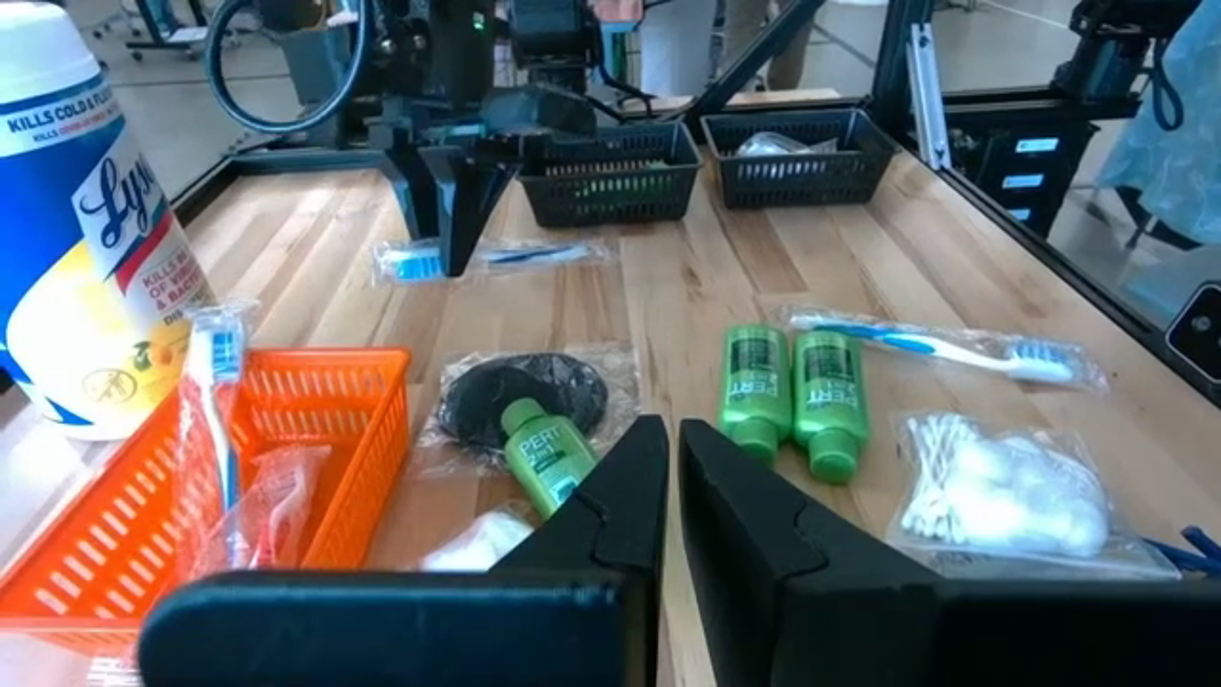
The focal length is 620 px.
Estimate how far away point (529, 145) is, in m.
0.572
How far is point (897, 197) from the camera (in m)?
0.562
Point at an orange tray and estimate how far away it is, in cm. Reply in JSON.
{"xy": [325, 394], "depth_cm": 33.1}
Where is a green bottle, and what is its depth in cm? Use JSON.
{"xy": [828, 382], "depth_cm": 33.4}
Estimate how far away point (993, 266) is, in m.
0.461
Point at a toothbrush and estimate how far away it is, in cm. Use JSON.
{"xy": [1033, 361], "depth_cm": 35.5}
